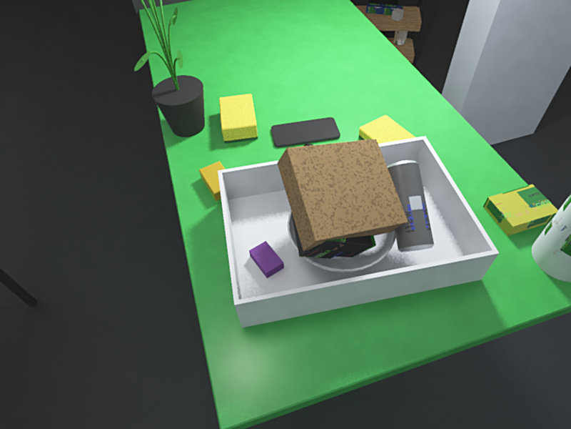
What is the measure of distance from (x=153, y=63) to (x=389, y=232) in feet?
2.618

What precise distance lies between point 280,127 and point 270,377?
0.520 metres

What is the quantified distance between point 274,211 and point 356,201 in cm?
19.9

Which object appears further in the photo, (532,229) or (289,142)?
(289,142)

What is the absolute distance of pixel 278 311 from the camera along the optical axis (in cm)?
58.4

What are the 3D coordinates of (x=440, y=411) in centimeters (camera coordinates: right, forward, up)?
(42.7, 112.0, -54.4)

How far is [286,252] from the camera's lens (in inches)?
26.75

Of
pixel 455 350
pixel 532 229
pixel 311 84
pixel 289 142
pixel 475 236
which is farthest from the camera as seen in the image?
pixel 311 84

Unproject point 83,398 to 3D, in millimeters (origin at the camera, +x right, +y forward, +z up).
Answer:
(-591, 1182, -537)

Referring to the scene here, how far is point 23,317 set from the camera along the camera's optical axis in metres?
1.353

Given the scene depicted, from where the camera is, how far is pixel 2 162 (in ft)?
6.047

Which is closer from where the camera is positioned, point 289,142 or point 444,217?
point 444,217

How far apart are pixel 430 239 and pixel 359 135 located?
1.091 ft

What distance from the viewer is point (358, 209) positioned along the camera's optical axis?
57.5 centimetres

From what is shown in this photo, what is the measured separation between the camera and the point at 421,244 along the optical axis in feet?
1.926

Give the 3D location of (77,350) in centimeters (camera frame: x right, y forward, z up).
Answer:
(-65.5, 127.3, -42.8)

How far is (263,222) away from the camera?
2.367 ft

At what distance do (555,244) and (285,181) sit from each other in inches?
16.20

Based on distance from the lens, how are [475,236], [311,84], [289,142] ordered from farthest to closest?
[311,84] > [289,142] > [475,236]

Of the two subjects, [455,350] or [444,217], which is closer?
[455,350]

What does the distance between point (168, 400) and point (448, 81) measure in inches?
58.59

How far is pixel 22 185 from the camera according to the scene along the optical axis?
5.725ft

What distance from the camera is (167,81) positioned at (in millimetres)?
852
